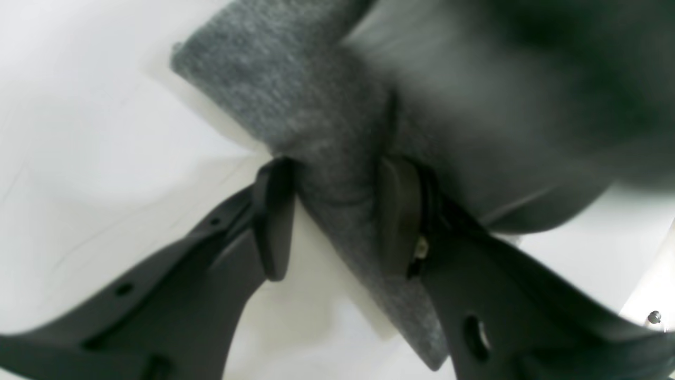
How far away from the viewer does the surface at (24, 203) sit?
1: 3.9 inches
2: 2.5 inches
1
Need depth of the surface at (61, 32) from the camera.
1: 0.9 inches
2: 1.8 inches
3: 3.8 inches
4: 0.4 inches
3
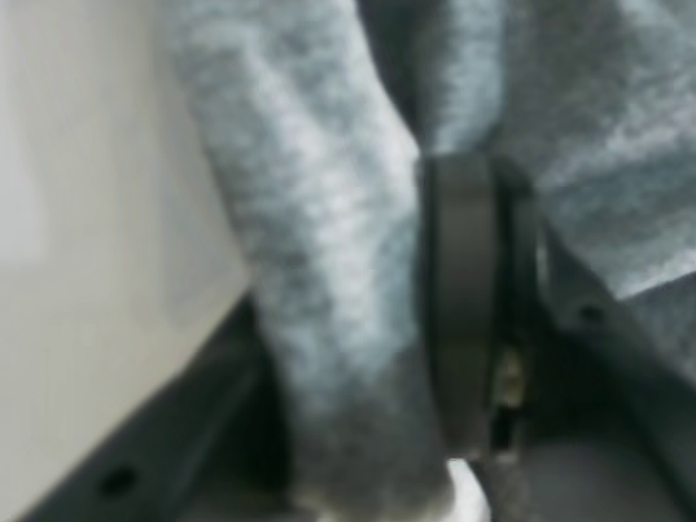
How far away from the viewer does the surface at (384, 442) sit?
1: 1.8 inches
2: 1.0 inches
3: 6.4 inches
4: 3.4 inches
4
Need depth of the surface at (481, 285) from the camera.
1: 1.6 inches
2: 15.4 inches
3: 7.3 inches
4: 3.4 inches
4
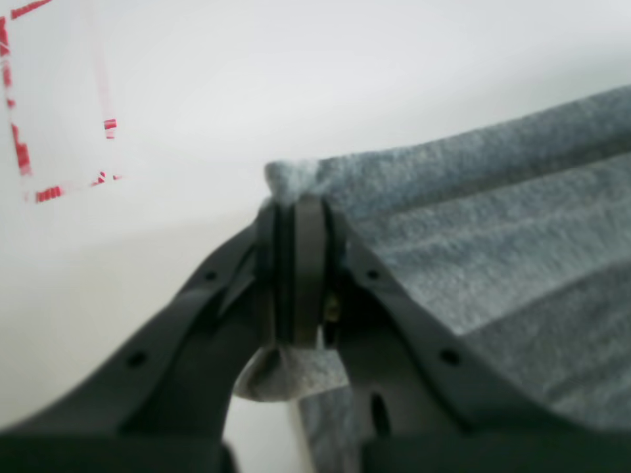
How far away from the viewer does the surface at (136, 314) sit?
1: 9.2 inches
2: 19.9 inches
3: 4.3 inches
1
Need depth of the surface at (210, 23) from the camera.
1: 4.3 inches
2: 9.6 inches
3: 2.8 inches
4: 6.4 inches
2
